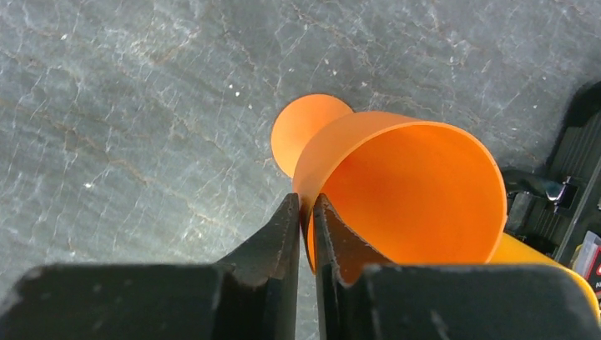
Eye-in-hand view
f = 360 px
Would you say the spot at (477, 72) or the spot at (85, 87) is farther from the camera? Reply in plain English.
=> The farther one is the spot at (477, 72).
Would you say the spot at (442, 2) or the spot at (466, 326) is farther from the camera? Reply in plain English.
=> The farther one is the spot at (442, 2).
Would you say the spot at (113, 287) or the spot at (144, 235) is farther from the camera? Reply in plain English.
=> The farther one is the spot at (144, 235).
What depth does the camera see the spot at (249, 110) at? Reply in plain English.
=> Estimated at 27.9 centimetres.
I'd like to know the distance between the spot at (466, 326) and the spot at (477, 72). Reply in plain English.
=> Best guess: 31.7 centimetres.
